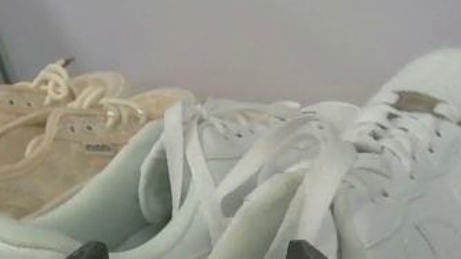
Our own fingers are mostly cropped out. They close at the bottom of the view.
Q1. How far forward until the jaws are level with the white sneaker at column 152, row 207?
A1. I'd say 8.3 centimetres.

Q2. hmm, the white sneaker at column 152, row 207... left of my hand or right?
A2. Left, I think.

